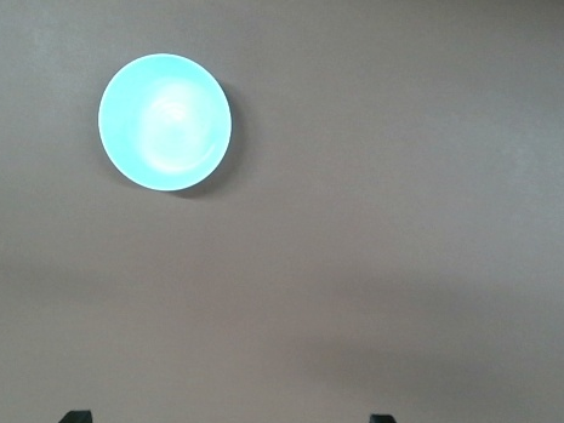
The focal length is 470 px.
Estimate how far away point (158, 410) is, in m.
0.522
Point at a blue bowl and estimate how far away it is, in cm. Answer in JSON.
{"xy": [164, 121], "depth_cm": 45.6}
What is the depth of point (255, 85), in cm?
45.6
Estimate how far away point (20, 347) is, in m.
0.509
